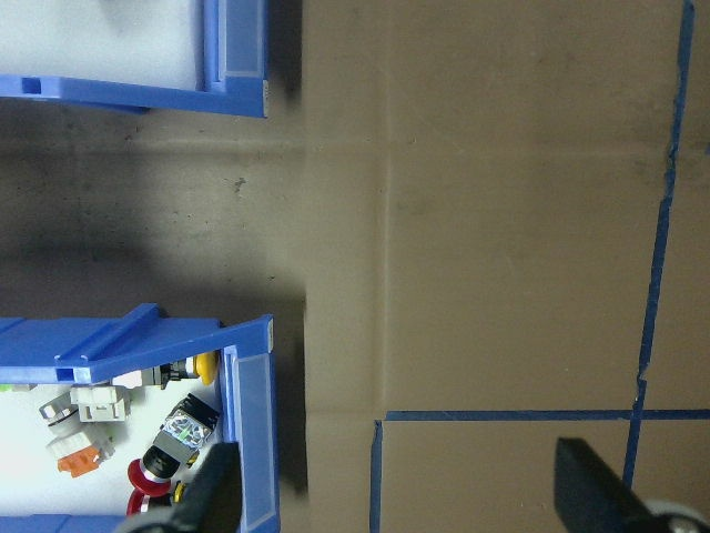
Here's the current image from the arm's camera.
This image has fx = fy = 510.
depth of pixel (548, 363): 45.3 centimeters
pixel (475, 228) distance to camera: 42.6 centimeters
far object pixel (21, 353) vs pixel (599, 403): pixel (599, 403)
